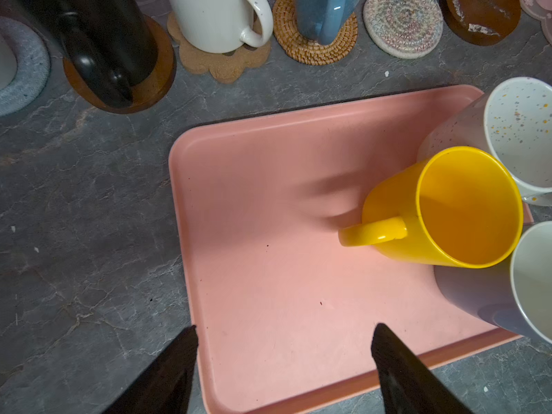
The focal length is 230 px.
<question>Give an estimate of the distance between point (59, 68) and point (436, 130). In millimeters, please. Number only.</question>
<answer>400</answer>
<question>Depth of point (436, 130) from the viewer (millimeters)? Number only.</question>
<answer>228</answer>
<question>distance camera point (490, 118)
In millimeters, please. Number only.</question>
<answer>218</answer>
